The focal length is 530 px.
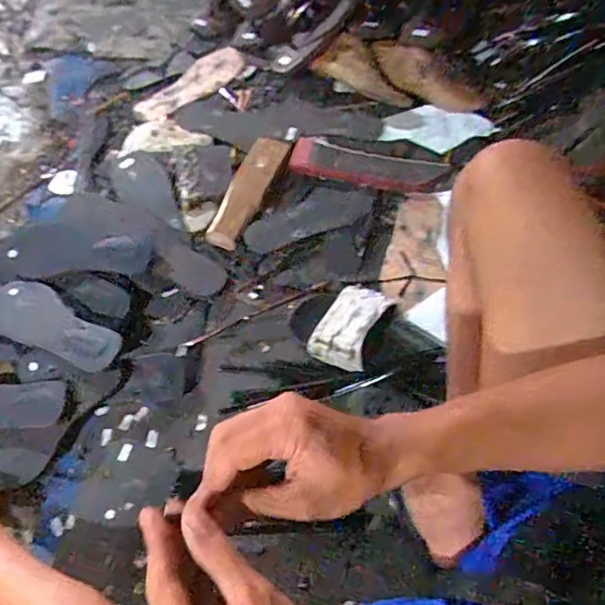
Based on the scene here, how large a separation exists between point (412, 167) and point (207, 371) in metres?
0.463

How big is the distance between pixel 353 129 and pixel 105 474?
704 millimetres

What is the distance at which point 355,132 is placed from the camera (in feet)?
3.193

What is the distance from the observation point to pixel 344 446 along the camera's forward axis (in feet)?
1.050

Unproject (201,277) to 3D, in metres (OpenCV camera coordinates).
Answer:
(-0.153, -0.035, 0.785)

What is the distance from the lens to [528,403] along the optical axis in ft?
1.306

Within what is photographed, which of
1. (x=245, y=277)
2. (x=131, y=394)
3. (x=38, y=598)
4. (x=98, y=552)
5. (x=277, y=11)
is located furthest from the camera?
(x=277, y=11)

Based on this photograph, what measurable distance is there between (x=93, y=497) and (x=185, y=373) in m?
0.209

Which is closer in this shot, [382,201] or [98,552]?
[98,552]

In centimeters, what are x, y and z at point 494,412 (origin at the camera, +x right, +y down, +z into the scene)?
(13.9, 8.3, 40.0)

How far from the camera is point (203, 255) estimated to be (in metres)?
0.806

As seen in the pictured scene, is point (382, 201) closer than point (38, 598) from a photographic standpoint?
No

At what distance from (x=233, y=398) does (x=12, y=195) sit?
1.866 feet

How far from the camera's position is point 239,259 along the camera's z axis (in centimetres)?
80.7

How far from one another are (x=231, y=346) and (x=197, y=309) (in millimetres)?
77

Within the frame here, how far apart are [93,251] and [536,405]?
65.6cm

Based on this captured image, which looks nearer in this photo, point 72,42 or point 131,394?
point 131,394

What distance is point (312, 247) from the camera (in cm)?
79.7

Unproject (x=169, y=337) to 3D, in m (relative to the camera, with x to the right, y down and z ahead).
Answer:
(-0.197, 0.053, 0.755)

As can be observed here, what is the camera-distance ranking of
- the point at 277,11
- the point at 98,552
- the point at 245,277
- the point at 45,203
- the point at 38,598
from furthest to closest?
the point at 277,11 → the point at 45,203 → the point at 245,277 → the point at 98,552 → the point at 38,598

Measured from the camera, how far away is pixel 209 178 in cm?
89.6

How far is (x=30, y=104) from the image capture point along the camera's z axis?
1.011 metres

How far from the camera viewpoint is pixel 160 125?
0.964 metres
